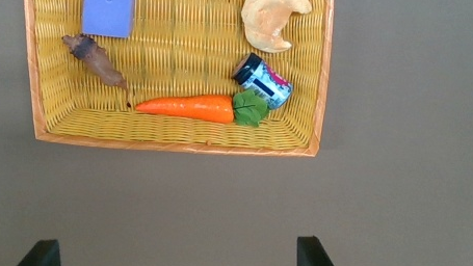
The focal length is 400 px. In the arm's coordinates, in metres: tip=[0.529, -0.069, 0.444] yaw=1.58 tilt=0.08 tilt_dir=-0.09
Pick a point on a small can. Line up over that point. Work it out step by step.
Small can: at (252, 74)
Going straight down, the gripper lands at: (199, 78)
Gap right in the picture ≈ 0.073 m
Gap up in the picture ≈ 0.010 m
Picture right, in the arm's axes = (cos(yaw), sin(yaw)) = (cos(1.58), sin(1.58)) = (-0.009, 1.000)
Picture up, in the arm's axes = (-sin(yaw), cos(yaw)) = (-1.000, -0.009)
Move = gap right × picture right + gap up × picture up = 0.073 × (-0.009, 1.000) + 0.010 × (-1.000, -0.009) = (-0.011, 0.073) m
New position = tip + move = (0.529, -0.069) + (-0.011, 0.073) = (0.518, 0.004) m
Length of the move = √((-0.011)² + 0.073²) = 0.074 m
Already lined up (within 0.02 m)? 0.074 ≥ 0.02, so no
